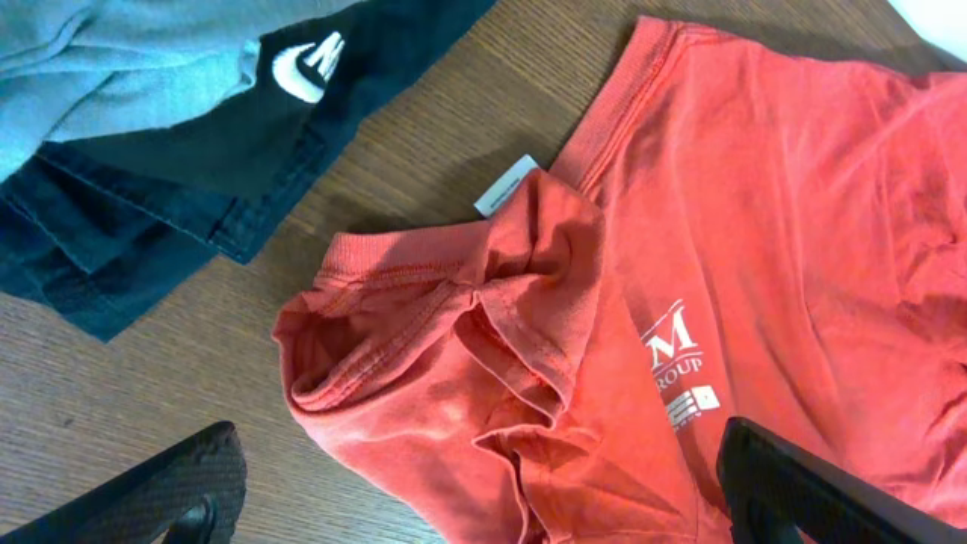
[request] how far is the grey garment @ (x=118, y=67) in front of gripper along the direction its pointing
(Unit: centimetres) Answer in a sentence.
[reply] Along where the gripper points, the separation between its tips and the grey garment @ (x=118, y=67) is 5.2 cm.
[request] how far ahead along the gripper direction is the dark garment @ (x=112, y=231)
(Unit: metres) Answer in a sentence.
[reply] The approach depth from the fingertips to the dark garment @ (x=112, y=231) is about 0.074 m.
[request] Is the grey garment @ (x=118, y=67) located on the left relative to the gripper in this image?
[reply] yes
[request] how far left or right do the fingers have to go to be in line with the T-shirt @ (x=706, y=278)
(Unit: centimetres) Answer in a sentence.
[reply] With respect to the gripper tips, the lateral displacement of the T-shirt @ (x=706, y=278) is 11.5 cm right.
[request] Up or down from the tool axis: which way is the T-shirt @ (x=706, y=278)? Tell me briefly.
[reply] Go down.
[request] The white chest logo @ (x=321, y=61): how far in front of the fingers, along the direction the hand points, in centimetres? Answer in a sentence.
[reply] In the pointing direction, the distance still to close between the jaws and the white chest logo @ (x=321, y=61) is 9.2 cm.
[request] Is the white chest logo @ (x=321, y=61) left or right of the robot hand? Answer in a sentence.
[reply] Compared with the jaws, the white chest logo @ (x=321, y=61) is off to the left.
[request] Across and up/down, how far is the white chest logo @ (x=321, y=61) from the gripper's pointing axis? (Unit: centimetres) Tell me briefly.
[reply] Move 4.9 cm left and 6.4 cm up.
